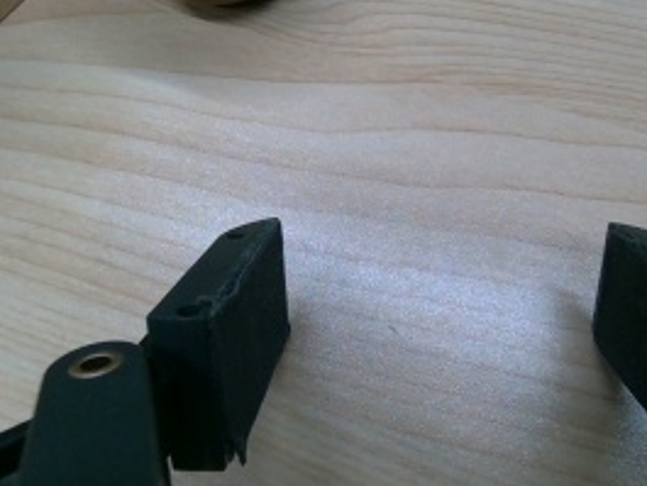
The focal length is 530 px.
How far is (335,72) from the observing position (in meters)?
0.142

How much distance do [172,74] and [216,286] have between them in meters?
0.095

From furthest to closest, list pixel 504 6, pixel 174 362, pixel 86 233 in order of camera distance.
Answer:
1. pixel 504 6
2. pixel 86 233
3. pixel 174 362

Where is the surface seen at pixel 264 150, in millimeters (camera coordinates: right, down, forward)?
(-14, -22, 131)

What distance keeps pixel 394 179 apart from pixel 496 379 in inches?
2.00

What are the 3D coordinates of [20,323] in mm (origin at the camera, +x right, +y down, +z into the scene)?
(-60, 16, 116)

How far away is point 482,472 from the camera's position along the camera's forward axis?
0.297 feet

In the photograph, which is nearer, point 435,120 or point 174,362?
point 174,362

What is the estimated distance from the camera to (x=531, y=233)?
112 millimetres

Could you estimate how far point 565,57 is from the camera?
0.446 ft

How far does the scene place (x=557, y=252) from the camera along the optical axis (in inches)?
4.28

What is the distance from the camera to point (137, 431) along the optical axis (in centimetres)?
5.4

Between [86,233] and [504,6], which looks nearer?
[86,233]

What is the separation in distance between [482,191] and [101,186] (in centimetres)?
8.8

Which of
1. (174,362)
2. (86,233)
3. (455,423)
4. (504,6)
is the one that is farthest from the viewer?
(504,6)

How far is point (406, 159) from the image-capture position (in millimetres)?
125

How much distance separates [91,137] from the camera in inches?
5.46

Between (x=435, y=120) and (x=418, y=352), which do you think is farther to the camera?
(x=435, y=120)

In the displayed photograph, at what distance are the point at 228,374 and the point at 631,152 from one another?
107mm

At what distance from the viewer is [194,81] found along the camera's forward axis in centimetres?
14.5

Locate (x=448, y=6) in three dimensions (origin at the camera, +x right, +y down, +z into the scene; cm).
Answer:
(3.6, -6.9, 15.0)

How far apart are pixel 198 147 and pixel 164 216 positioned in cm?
2.0

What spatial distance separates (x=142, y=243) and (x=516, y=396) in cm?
8.5
